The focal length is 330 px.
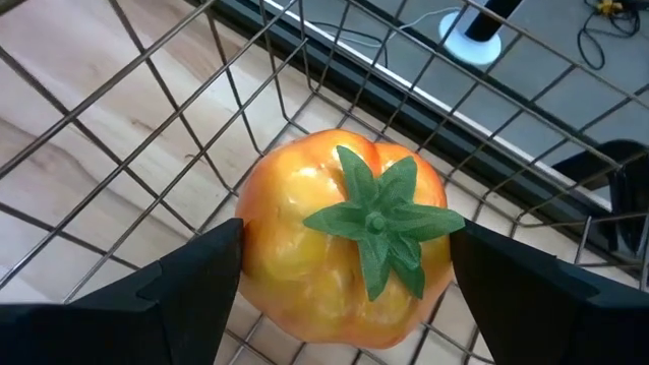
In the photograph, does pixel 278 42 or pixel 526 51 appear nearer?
pixel 278 42

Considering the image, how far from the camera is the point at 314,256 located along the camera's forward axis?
0.317 ft

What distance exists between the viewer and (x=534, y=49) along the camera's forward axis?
62.03 inches

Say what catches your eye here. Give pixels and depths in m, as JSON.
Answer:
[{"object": "orange tomato", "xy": [349, 238], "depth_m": 0.095}]

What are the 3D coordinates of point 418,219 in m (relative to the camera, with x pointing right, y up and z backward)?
(0.028, -0.011, -0.101)

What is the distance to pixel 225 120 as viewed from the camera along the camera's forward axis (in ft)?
0.667

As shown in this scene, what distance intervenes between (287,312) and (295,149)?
0.052 m

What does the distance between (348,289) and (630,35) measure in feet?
7.952

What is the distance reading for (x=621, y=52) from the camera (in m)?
1.674

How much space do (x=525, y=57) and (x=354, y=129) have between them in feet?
5.591

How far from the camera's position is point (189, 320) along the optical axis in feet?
0.228

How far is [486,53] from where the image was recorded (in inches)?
55.63

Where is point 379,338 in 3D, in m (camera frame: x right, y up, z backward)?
(0.017, -0.047, -0.102)

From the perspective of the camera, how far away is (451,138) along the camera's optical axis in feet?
0.675

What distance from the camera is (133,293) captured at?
61 mm

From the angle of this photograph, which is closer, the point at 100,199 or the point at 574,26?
the point at 100,199

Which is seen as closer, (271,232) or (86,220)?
(271,232)

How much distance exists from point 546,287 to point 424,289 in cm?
4.0
